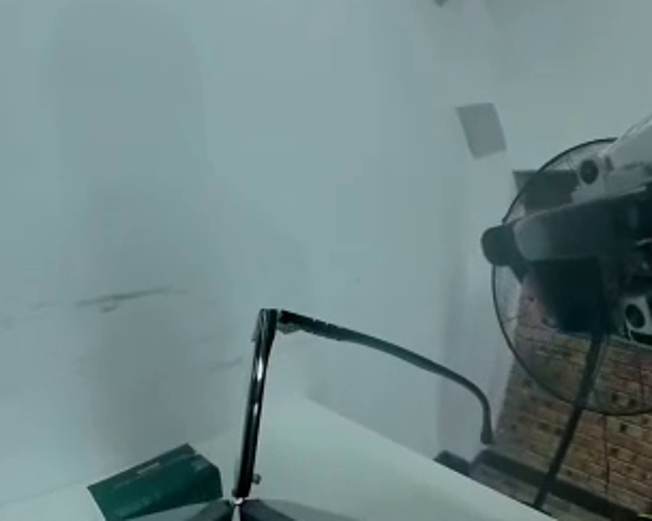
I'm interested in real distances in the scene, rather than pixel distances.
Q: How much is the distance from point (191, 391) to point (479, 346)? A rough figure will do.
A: around 50 inches
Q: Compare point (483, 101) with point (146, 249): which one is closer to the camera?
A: point (146, 249)
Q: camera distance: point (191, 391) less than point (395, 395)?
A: yes
